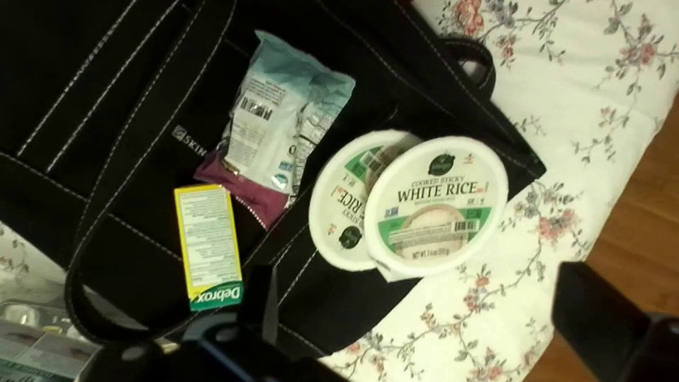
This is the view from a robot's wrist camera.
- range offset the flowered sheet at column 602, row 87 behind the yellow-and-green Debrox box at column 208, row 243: 0.068 m
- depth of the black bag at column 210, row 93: 0.455 m
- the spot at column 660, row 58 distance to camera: 0.504 m
